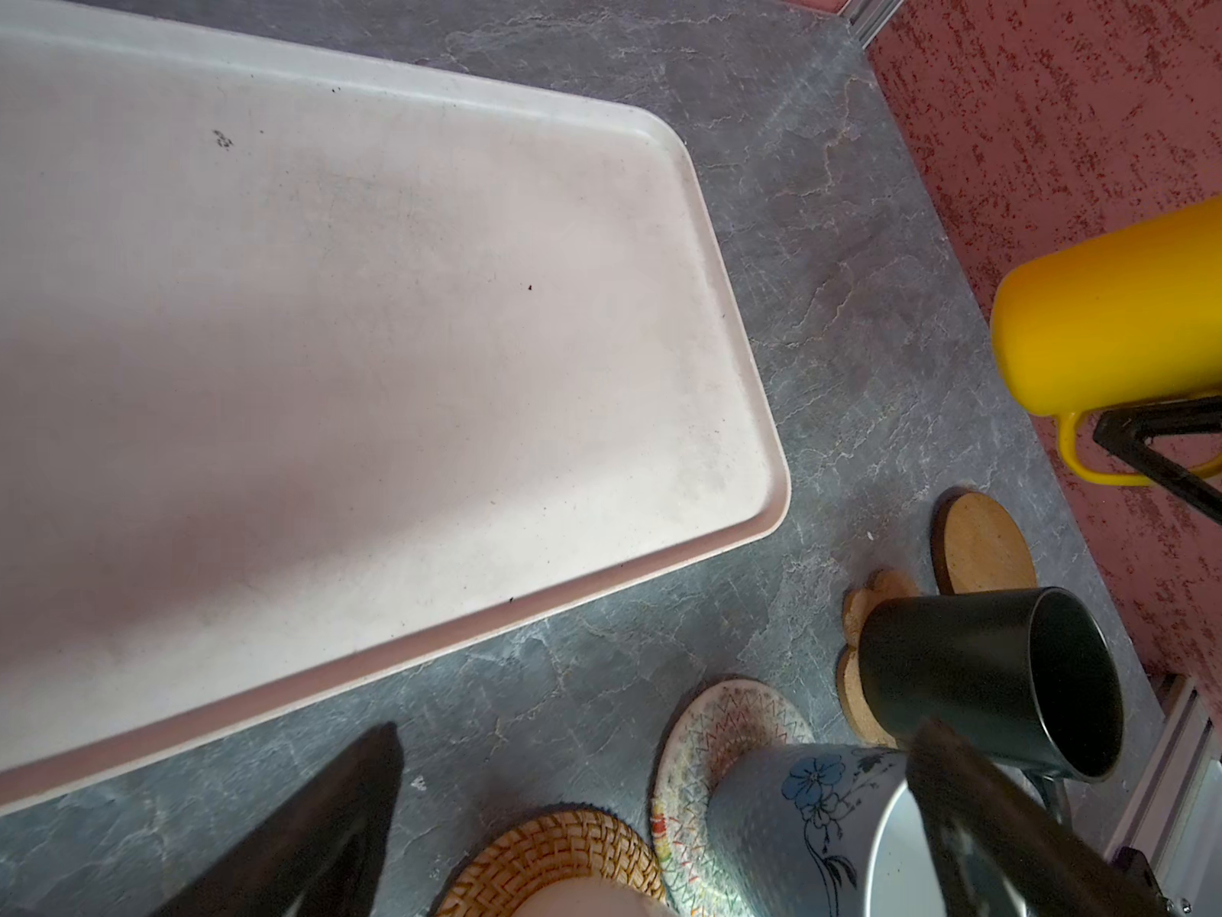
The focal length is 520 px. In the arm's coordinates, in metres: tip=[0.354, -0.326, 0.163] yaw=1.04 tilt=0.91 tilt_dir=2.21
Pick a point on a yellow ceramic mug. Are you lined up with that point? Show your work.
Yellow ceramic mug: at (1142, 316)
Where the gripper would land if lowered straight down: (487, 697)
Gap right in the image ≈ 0.227 m
Gap up in the image ≈ 0.143 m
Image right, in the arm's axes = (cos(yaw), sin(yaw)) = (cos(1.04), sin(1.04)) = (0.506, 0.862)
Image up, in the arm's axes = (-sin(yaw), cos(yaw)) = (-0.862, 0.506)
Move = gap right · image right + gap up · image up = 0.227 · (0.506, 0.862) + 0.143 · (-0.862, 0.506) = (-0.008, 0.268) m
New position = tip + move = (0.354, -0.326) + (-0.008, 0.268) = (0.346, -0.058) m
Length of the move = √((-0.008)² + 0.268²) = 0.268 m
Lined up (within 0.02 m)? 0.268 ≥ 0.02, so no
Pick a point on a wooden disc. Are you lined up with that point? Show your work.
Wooden disc: at (978, 545)
Where the gripper would land if lowered straight down: (487, 697)
Gap right in the image ≈ 0.352 m
Gap up in the image ≈ 0.088 m
Image right, in the arm's axes = (cos(yaw), sin(yaw)) = (cos(1.04), sin(1.04)) = (0.506, 0.862)
Image up, in the arm's axes = (-sin(yaw), cos(yaw)) = (-0.862, 0.506)
Move = gap right · image right + gap up · image up = 0.352 · (0.506, 0.862) + 0.088 · (-0.862, 0.506) = (0.102, 0.348) m
New position = tip + move = (0.354, -0.326) + (0.102, 0.348) = (0.456, 0.022) m
Length of the move = √(0.102² + 0.348²) = 0.363 m
Lined up (within 0.02 m)? 0.363 ≥ 0.02, so no
